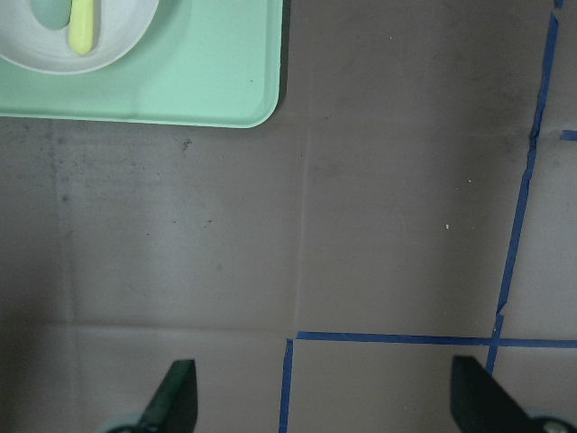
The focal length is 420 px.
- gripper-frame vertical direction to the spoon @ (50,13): up
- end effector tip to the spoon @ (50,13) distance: 40.4 cm
